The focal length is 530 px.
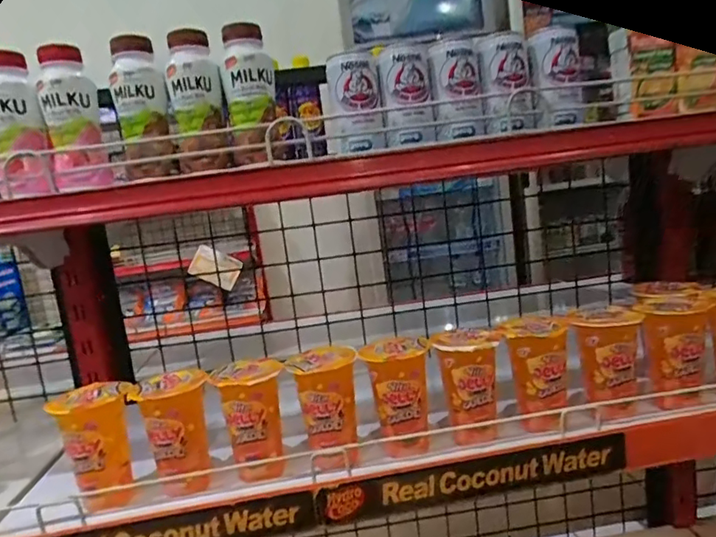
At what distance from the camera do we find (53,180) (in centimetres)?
52.6

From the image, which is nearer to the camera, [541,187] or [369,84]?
[369,84]

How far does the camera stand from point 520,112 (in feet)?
1.853

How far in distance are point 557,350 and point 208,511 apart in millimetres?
358

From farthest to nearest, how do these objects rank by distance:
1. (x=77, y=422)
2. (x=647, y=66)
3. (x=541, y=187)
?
(x=541, y=187) → (x=647, y=66) → (x=77, y=422)

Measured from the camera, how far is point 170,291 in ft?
2.655

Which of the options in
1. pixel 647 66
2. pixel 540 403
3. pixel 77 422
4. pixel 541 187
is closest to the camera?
pixel 77 422

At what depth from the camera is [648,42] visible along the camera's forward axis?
1.934 feet

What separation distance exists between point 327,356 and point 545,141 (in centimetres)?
30.9

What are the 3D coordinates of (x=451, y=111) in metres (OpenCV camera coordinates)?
(0.098, -0.166, 0.557)

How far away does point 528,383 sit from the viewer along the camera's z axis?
1.733 ft

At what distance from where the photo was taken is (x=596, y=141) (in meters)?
0.531

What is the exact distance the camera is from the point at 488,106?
553 mm

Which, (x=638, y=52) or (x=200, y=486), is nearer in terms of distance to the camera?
(x=200, y=486)

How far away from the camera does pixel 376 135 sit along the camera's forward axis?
54.5 centimetres

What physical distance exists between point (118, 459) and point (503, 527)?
2.188 ft

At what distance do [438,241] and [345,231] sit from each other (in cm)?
15.9

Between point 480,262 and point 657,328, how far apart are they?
0.413 m

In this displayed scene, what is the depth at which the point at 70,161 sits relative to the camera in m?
0.538

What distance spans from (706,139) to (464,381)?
0.393 m

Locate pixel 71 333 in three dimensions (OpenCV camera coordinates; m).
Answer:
(-0.414, 0.094, 0.764)

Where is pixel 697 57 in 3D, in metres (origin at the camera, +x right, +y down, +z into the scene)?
(0.374, -0.232, 0.582)
